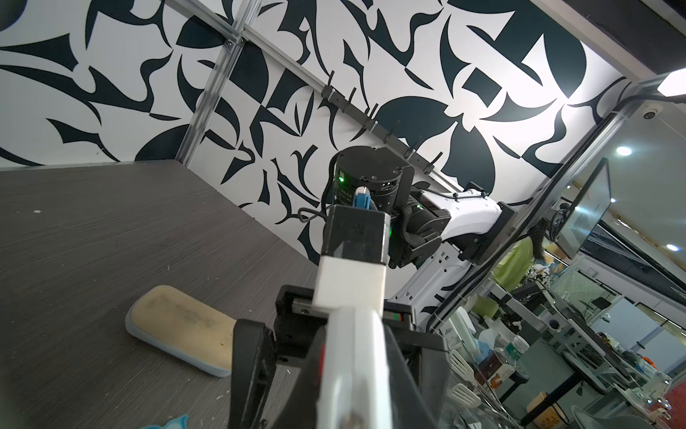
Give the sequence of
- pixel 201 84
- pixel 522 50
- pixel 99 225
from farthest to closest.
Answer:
pixel 201 84 → pixel 522 50 → pixel 99 225

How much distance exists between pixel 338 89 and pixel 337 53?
94mm

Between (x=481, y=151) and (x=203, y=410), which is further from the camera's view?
(x=481, y=151)

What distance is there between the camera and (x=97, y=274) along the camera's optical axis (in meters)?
0.38

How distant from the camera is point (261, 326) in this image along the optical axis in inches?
5.94

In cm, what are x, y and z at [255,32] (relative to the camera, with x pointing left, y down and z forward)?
(28.7, -48.0, 71.4)

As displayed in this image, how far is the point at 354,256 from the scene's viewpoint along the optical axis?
102 mm

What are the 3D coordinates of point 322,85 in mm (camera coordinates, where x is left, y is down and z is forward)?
(88, -334, 716)

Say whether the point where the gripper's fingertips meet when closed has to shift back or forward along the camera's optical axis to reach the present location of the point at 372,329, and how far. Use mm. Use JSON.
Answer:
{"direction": "back", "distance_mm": 23}

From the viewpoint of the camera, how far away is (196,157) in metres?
0.83

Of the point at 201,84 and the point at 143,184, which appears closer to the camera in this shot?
the point at 143,184

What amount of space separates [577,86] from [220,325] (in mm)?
992

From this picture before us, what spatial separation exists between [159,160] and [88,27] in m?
0.34

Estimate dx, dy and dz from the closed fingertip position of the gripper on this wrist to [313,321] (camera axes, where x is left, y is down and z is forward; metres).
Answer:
(0.028, 0.032, 0.087)

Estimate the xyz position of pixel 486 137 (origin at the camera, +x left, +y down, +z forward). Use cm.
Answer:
(-39.8, -18.6, 70.7)

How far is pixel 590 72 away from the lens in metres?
0.64

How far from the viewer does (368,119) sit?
706mm

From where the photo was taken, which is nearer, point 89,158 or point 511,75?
point 89,158

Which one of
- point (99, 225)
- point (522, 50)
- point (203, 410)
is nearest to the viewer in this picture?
point (203, 410)

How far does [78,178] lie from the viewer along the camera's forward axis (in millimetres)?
502

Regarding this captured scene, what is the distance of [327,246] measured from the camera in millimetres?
104

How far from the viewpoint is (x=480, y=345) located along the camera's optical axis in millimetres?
877

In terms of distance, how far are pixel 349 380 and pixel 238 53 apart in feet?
3.00

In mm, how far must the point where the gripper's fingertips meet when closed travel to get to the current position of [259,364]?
85

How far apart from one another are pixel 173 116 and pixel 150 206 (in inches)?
11.80

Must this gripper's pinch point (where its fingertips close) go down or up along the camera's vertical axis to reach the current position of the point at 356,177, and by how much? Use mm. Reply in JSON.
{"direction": "up", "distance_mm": 70}

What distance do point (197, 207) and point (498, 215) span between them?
2.349 feet
